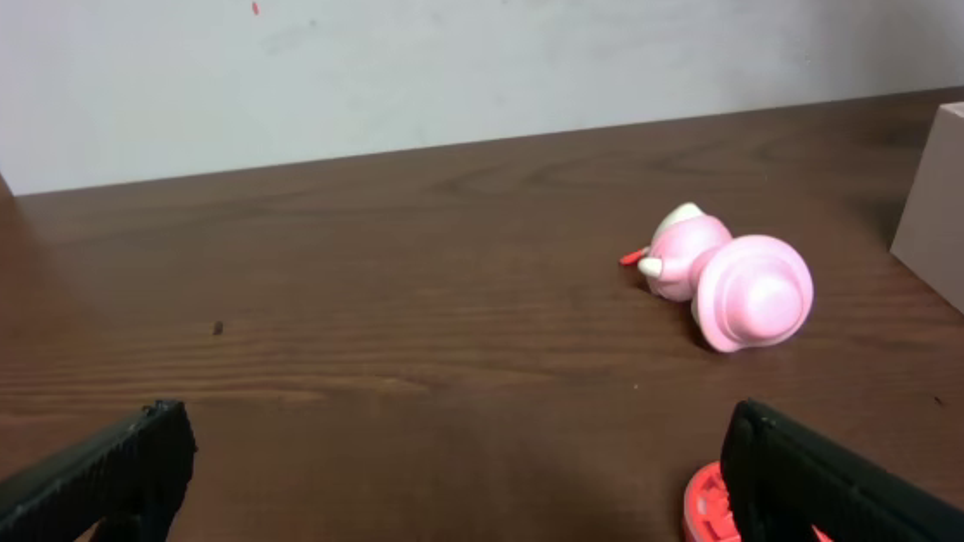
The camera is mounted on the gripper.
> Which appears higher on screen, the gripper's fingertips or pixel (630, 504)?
the gripper's fingertips
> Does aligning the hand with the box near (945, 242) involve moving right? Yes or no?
yes
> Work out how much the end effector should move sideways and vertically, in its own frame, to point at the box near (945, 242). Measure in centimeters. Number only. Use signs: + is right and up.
(28.9, -7.4)
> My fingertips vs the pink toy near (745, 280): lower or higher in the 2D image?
lower
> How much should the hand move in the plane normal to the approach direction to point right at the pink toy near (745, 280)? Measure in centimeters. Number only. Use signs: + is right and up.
(15.6, -7.9)
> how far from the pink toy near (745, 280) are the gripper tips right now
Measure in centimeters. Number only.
25.3
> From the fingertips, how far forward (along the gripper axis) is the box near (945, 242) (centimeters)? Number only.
21.6
